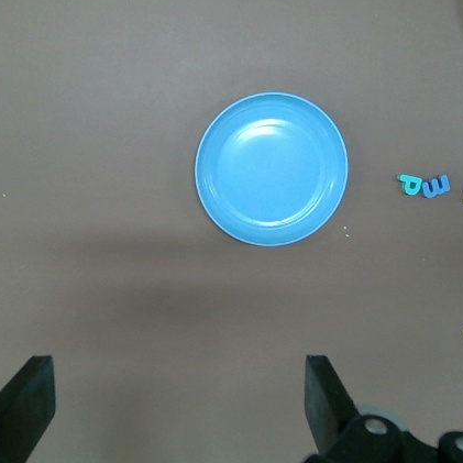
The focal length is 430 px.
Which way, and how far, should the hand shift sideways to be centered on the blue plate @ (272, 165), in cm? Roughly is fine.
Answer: Right by 9cm.
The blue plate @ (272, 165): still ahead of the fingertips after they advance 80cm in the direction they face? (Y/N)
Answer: N.
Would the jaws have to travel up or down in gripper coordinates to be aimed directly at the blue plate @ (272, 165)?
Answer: Up.
